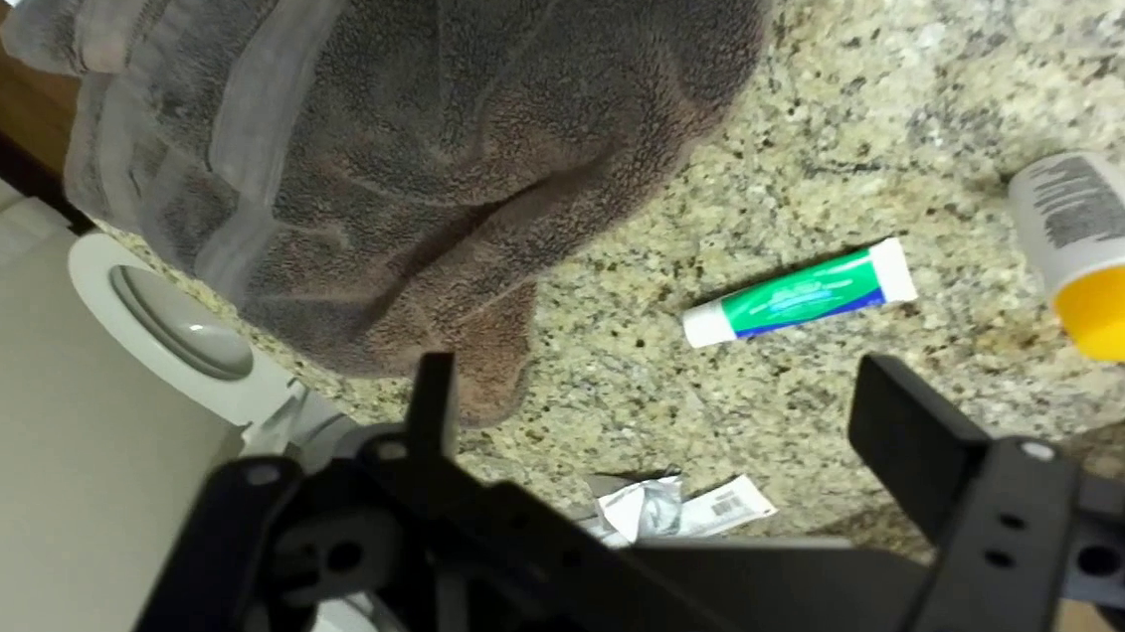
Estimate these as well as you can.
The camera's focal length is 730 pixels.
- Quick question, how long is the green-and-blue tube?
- approximately 12.0 cm
